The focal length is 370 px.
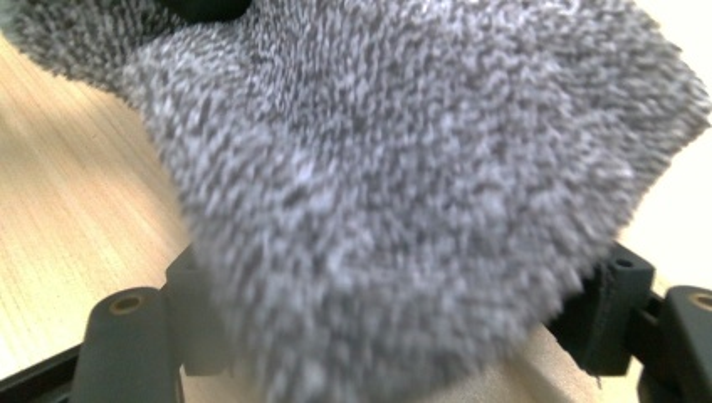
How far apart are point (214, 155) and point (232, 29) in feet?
0.100

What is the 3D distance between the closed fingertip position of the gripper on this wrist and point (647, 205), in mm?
83

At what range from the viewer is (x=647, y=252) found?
106mm

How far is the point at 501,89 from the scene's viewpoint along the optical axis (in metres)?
0.061

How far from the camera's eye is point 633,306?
0.063m

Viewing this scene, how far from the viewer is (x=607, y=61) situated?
6.3 centimetres

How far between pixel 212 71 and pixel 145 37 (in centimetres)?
2.2

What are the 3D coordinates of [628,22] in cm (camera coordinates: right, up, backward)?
(4.8, 3.1, -6.3)

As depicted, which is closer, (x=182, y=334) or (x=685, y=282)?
(x=182, y=334)

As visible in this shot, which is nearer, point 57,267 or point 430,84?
point 430,84

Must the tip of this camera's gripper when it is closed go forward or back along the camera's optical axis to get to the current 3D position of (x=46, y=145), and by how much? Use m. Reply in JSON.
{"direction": "forward", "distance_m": 0.018}

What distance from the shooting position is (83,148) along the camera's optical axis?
0.426ft

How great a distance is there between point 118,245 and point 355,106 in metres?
0.091

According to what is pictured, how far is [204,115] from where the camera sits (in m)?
0.060

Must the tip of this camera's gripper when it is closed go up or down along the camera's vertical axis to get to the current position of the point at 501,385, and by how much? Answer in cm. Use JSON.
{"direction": "down", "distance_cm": 3.9}

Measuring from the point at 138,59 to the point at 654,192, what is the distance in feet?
0.485

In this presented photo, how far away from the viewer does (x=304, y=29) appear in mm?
69

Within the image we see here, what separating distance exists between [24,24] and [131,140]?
0.063 meters

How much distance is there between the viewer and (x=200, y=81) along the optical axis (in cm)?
6.2

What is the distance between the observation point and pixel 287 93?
6.7 cm

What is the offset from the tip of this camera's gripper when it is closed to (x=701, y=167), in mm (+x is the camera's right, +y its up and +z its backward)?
(106, 18, -8)

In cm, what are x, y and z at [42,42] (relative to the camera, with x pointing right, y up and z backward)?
(-6.3, 3.2, -7.3)

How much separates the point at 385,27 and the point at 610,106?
0.041 meters

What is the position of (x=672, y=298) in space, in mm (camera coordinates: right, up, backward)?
(50, -15, -57)

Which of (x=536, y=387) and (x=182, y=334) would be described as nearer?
(x=182, y=334)
